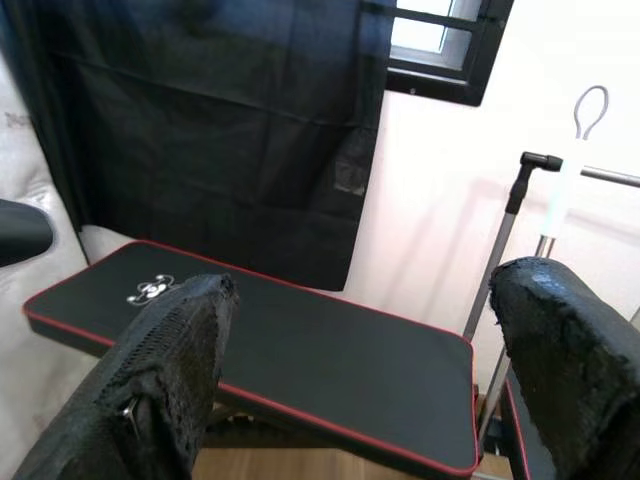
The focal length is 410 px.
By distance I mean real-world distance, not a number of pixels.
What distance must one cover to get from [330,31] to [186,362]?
747 mm

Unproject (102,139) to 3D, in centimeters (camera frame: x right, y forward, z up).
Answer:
(-47.4, 87.9, 20.5)

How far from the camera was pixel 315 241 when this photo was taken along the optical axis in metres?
0.889

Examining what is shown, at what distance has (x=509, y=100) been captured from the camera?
79.2cm

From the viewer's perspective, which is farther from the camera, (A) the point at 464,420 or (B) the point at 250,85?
(B) the point at 250,85

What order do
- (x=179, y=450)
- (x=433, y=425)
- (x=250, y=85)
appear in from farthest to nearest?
(x=250, y=85)
(x=433, y=425)
(x=179, y=450)

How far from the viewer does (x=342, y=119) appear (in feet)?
2.582

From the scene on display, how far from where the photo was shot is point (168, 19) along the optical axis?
748 millimetres

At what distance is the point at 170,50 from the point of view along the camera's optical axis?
0.773m

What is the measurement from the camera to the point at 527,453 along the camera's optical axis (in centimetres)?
51.5

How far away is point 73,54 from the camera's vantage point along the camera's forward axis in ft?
2.714

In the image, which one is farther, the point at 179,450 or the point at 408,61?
the point at 408,61

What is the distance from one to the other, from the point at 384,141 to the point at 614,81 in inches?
17.21

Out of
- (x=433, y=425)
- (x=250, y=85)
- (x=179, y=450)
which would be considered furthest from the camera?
(x=250, y=85)

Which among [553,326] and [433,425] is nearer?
[553,326]

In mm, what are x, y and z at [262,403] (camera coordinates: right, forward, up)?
(-76, 527, -221)

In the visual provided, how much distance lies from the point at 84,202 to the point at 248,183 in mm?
410

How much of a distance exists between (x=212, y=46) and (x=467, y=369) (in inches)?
28.29

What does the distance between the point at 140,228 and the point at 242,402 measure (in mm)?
577

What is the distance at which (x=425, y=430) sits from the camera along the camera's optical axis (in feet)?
1.704

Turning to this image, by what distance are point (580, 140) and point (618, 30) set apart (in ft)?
1.150

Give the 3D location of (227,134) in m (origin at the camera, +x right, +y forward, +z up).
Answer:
(-0.188, 0.820, 0.201)

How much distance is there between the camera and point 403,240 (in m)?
0.940
